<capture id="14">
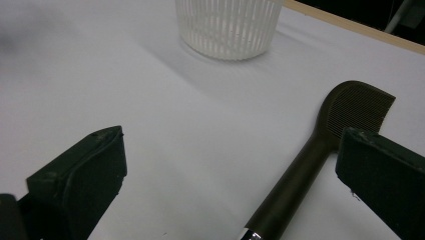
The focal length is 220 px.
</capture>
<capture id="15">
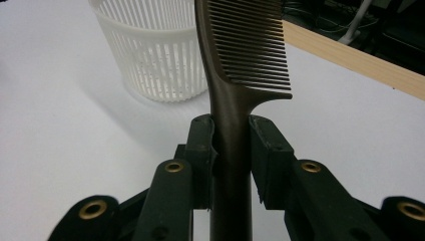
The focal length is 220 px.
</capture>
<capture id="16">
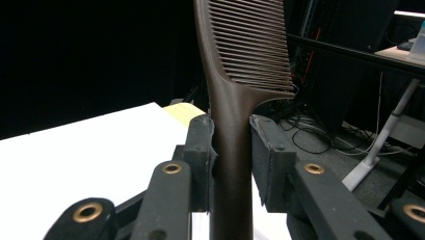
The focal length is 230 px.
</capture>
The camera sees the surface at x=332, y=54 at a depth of 85 centimeters.
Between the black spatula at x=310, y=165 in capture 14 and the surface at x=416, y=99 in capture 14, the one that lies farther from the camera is the surface at x=416, y=99 in capture 14.
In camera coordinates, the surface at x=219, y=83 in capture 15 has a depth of 8 centimeters.
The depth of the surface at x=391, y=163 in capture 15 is 21 centimeters.
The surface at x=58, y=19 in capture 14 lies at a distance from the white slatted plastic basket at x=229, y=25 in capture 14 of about 27 centimeters.
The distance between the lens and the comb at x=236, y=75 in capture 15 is 9 centimeters.
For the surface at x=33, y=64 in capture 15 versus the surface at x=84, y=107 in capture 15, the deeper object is the surface at x=33, y=64 in capture 15.
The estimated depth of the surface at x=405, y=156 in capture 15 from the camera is 21 centimeters.
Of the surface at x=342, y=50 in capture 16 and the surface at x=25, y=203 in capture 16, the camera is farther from the surface at x=342, y=50 in capture 16.
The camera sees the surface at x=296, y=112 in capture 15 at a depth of 24 centimeters.
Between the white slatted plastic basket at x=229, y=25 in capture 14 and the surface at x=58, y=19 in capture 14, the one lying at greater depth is the surface at x=58, y=19 in capture 14.
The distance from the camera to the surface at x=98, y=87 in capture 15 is 27 centimeters.
